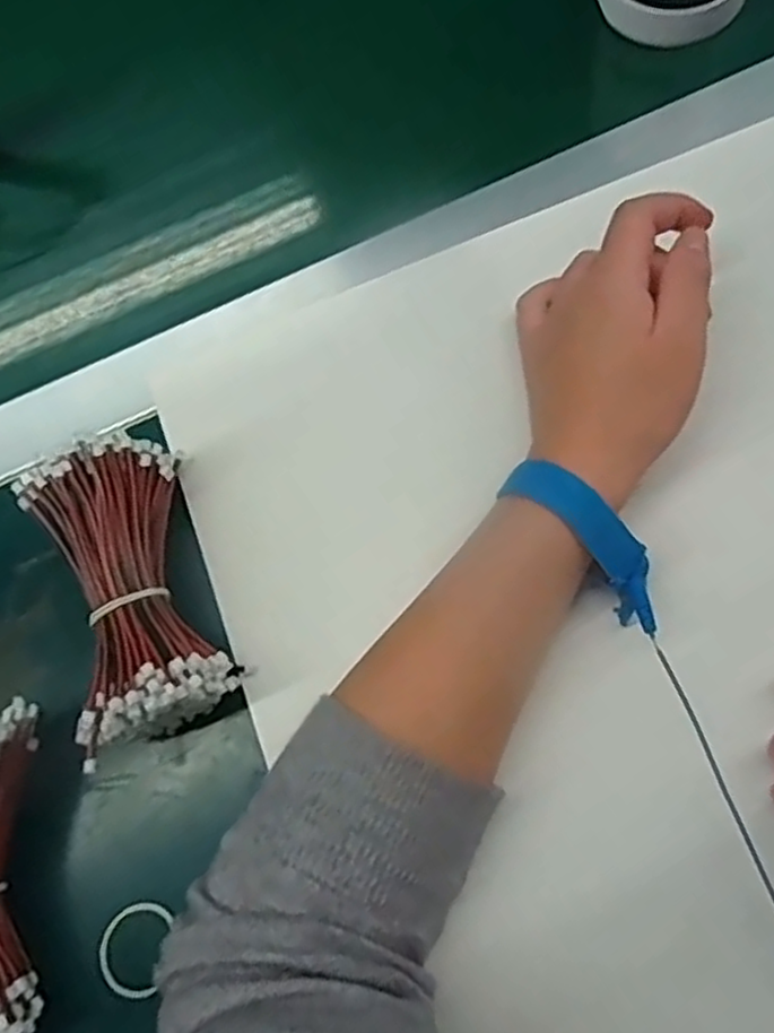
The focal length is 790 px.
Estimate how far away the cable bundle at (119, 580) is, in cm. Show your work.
Edge pixels: (82, 440), (168, 735)
Physical size ≈ 12.9 cm
Apparent size = √((168 − 82)² + (735 − 440)²) = 307 px
Depth = focal length × physical size ÷ apparent size = 790 × 12.9 ÷ 307 = 33.2 cm
